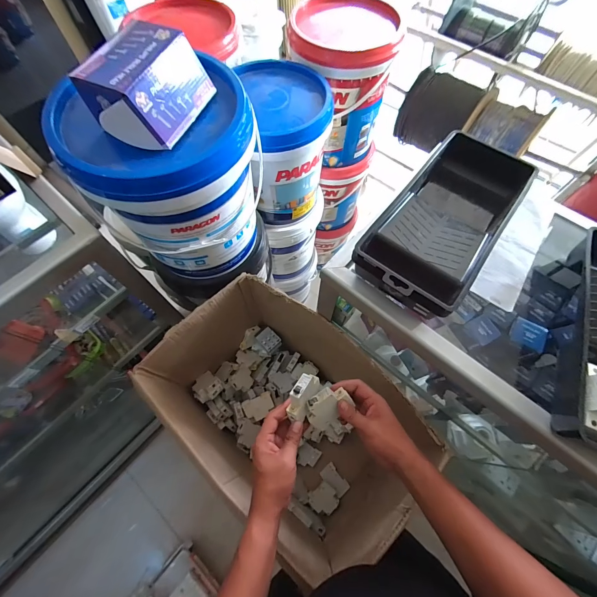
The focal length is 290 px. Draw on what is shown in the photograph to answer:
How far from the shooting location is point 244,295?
74.4 cm

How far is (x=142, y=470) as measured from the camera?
4.443 feet

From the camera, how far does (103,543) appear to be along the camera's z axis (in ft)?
4.101

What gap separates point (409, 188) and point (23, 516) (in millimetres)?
1585

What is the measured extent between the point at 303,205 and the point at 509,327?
629 mm

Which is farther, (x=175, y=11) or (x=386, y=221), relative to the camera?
(x=175, y=11)

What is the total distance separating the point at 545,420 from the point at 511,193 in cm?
35.1

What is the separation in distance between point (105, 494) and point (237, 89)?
1.624m

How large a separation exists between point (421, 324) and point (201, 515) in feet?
5.350

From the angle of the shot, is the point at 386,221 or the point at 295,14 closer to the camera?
the point at 386,221

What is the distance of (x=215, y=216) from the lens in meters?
0.517

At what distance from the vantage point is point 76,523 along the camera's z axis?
4.036ft

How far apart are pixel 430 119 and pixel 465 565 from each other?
1532 mm

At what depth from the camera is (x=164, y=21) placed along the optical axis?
0.810 m

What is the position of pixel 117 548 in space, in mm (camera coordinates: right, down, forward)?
(-779, 1077, 1267)

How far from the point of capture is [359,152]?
3.505 ft

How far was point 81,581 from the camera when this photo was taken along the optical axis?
1.195 metres

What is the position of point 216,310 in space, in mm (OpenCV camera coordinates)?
(-193, 28, 696)

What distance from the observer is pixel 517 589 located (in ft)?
1.013

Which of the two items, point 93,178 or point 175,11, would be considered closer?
point 93,178

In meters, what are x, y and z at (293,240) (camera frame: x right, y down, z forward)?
(-0.018, -0.195, 0.989)

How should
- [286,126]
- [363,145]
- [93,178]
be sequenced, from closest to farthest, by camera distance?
[93,178] < [286,126] < [363,145]

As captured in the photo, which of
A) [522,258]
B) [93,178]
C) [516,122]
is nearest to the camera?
[93,178]
